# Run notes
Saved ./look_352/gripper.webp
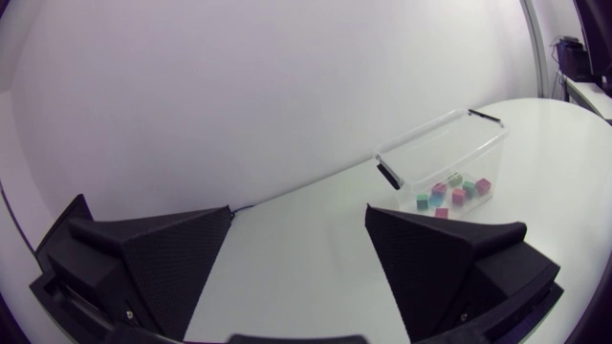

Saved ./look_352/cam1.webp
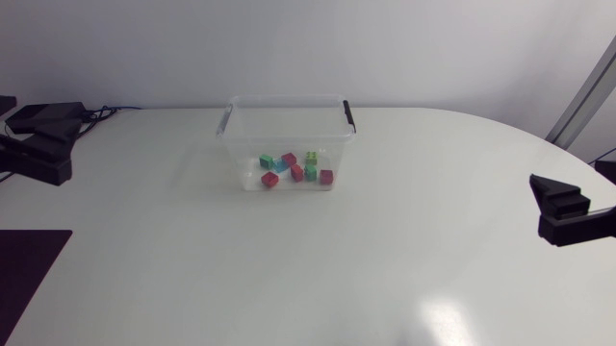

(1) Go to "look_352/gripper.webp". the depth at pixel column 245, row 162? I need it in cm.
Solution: Looks like 78.1 cm.
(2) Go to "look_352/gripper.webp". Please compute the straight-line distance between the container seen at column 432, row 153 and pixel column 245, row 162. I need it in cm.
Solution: Roughly 61.6 cm.
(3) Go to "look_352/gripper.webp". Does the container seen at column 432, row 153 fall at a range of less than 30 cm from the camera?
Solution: no
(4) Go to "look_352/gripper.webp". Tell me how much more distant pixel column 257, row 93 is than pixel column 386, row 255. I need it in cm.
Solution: 60.9 cm, approximately.
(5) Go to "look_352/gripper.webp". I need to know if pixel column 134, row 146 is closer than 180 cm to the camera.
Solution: yes
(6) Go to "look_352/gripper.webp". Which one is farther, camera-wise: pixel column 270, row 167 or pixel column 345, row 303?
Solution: Pixel column 270, row 167 is deeper.
